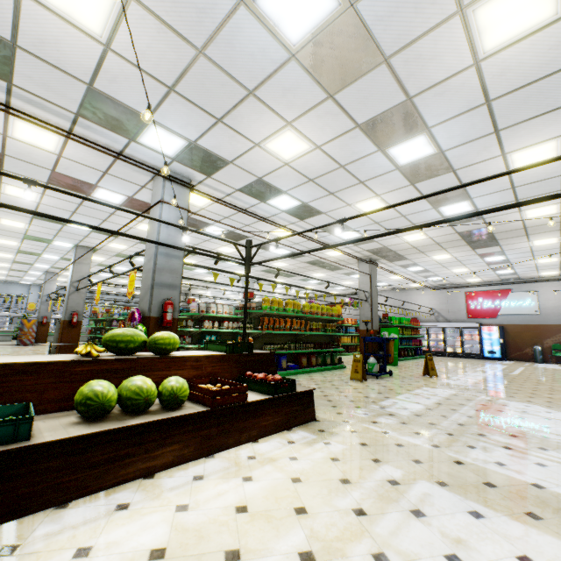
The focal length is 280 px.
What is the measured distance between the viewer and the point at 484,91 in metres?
4.27

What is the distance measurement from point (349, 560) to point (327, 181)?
673 cm

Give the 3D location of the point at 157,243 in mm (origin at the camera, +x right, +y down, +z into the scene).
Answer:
(-2279, -689, 5191)

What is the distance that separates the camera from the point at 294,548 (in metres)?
1.74

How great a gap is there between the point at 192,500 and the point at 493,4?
581 centimetres

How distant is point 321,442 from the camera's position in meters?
3.45

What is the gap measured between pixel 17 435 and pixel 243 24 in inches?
186

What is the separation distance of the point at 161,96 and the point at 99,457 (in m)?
4.98

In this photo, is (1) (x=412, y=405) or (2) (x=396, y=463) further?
(1) (x=412, y=405)

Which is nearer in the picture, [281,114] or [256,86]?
[256,86]

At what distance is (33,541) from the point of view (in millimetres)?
1731

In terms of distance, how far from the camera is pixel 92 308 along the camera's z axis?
29438 mm

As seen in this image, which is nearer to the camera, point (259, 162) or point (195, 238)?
point (259, 162)

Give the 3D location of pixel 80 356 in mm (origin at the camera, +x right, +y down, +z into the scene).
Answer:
(-2389, 904, 3346)

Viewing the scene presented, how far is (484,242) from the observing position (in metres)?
11.0

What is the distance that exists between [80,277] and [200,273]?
7025 millimetres

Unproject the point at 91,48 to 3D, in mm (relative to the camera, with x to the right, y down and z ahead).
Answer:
(-2554, -3135, 3793)

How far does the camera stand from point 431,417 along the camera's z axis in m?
4.63

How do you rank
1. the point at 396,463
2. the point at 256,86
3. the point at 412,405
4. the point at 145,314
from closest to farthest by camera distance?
the point at 396,463 < the point at 256,86 < the point at 412,405 < the point at 145,314

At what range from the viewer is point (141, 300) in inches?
250

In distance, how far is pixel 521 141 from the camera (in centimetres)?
532

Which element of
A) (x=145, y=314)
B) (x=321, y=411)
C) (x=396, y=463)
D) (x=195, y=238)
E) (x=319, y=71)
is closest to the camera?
(x=396, y=463)

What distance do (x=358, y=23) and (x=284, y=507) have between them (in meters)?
5.07
